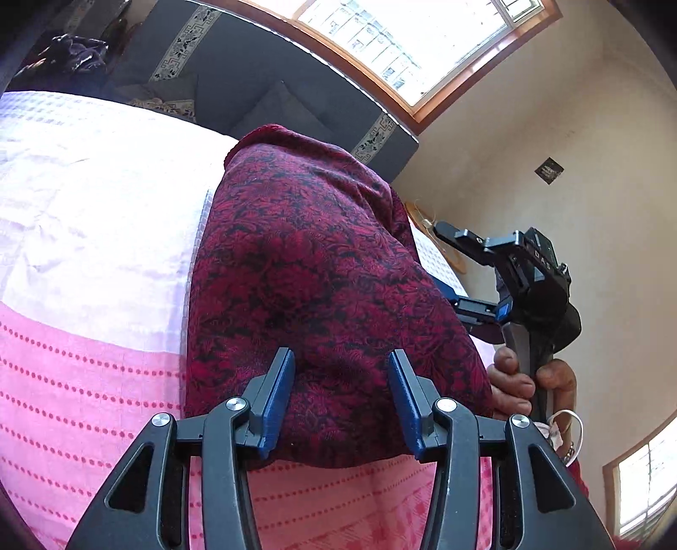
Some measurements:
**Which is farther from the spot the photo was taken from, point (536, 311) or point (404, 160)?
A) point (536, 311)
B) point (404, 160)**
B

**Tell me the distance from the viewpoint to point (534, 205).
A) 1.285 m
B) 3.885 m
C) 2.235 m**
A

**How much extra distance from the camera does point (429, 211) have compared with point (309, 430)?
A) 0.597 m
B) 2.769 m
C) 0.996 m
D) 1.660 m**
D

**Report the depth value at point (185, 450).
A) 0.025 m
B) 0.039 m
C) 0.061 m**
C

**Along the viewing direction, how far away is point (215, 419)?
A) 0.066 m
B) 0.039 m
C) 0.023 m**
A

